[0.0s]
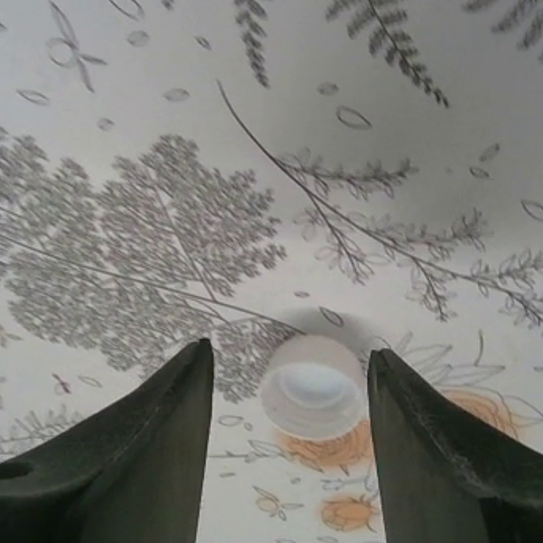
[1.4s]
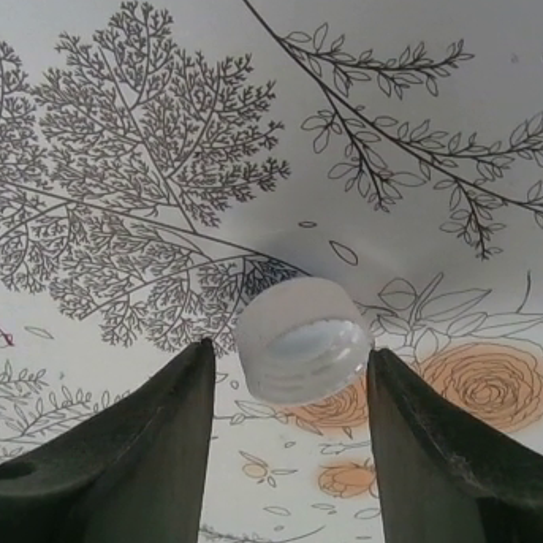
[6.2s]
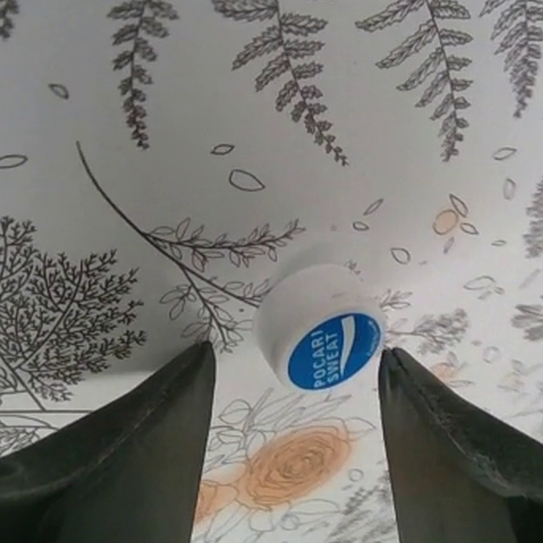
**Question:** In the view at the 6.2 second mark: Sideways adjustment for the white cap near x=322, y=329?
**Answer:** right: 0.7 cm

